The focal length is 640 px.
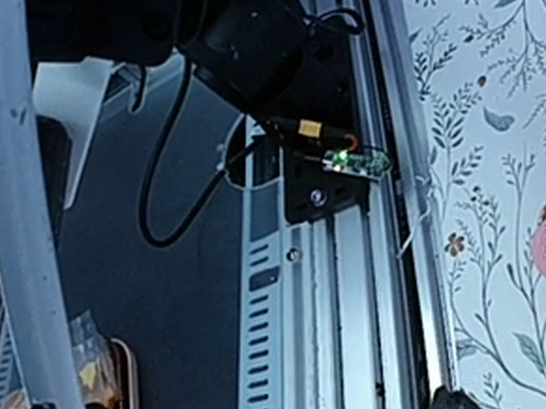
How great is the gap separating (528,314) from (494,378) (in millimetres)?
41

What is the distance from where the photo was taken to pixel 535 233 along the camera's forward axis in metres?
0.341

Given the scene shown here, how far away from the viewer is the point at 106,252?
646 mm

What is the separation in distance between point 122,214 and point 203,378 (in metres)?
0.237

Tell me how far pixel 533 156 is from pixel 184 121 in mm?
382

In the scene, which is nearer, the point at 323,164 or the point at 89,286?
the point at 323,164

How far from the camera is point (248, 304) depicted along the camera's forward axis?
0.488 meters

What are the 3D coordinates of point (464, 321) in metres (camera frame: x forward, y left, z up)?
(0.372, -0.115, -0.073)

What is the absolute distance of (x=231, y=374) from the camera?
46.7 centimetres

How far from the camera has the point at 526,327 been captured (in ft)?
1.132

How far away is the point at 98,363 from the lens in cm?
51.5

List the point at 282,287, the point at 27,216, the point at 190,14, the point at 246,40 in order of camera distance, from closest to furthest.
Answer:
the point at 27,216, the point at 190,14, the point at 246,40, the point at 282,287

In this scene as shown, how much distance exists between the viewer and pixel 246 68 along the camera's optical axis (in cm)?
42.4

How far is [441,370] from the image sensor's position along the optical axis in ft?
1.212

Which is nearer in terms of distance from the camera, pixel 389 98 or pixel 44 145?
pixel 44 145

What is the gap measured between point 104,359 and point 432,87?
0.341 meters

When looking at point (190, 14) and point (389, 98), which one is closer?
point (190, 14)

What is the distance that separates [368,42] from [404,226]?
19.3 cm

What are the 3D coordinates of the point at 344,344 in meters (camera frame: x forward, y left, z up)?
(0.421, -0.048, -0.094)

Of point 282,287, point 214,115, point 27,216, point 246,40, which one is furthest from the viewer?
point 214,115

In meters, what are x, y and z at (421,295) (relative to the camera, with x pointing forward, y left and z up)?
(0.403, -0.095, -0.060)

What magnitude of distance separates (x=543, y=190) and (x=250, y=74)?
20.7 centimetres

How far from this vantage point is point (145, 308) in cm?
56.6
